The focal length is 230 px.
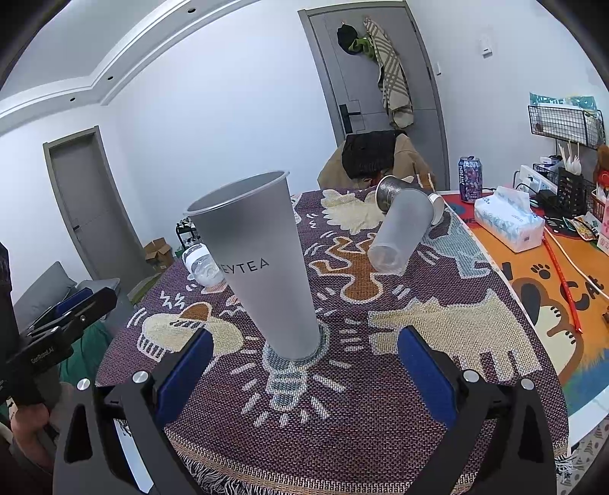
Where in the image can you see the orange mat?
(533, 274)

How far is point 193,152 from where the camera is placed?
6.034 feet

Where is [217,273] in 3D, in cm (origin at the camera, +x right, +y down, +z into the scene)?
(-16.2, 2.4, 41.6)

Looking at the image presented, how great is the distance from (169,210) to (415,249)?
8.395ft

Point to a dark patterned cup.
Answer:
(392,190)

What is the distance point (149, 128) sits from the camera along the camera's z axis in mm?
1716

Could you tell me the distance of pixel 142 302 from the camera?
405 millimetres

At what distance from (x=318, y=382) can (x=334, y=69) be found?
1926mm

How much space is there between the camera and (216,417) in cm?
19.3

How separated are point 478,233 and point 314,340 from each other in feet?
1.228

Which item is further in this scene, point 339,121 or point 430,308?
point 339,121

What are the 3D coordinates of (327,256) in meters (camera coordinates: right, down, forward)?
(0.041, -0.008, 0.416)

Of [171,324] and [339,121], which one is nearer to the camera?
[171,324]

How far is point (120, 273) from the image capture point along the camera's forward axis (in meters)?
2.183

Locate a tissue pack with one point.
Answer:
[506,221]

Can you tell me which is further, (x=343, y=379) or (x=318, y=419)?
(x=343, y=379)

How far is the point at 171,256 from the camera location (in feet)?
8.222

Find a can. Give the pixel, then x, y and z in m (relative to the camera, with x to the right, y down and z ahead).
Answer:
(470, 179), at (0.401, -0.196, 0.435)

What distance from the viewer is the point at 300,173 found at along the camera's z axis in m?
1.842

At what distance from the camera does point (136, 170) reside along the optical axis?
1.991 metres

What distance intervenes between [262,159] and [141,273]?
214.2 cm
